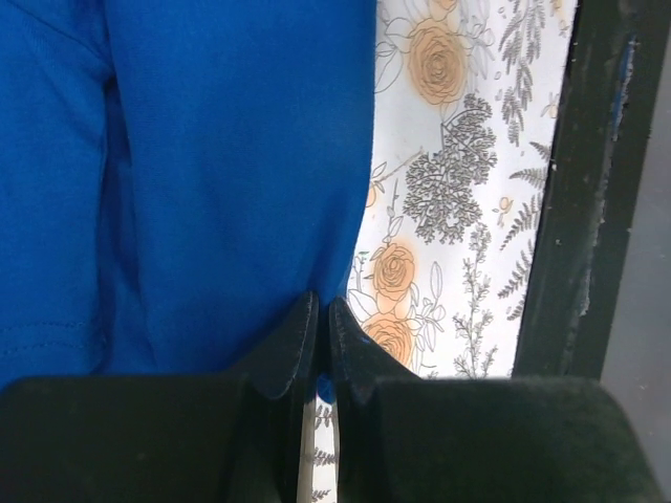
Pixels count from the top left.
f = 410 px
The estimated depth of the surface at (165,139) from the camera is 11.4 centimetres.
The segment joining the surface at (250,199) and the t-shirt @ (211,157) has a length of 1.7 centimetres.
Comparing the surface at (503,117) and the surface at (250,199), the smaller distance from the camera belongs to the surface at (250,199).
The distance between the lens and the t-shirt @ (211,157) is 11.9 centimetres.
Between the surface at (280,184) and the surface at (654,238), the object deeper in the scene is the surface at (654,238).
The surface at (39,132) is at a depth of 11.1 centimetres.
